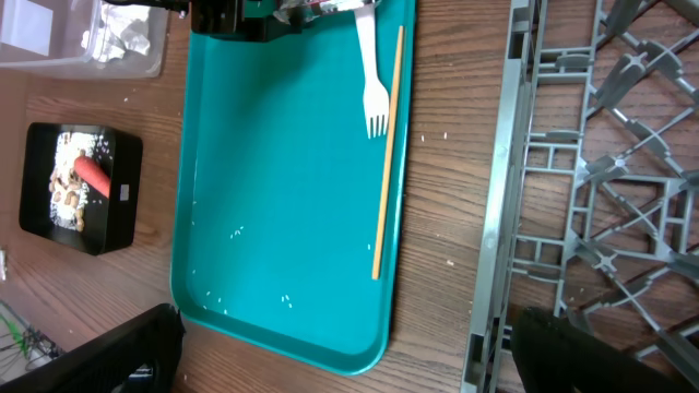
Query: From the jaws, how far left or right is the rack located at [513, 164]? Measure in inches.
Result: Right 4.0 inches
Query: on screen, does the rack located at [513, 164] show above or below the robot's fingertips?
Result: Above
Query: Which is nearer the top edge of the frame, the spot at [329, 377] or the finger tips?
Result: The finger tips
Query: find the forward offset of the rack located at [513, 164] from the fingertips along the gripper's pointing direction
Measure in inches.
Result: Around 5.3 inches
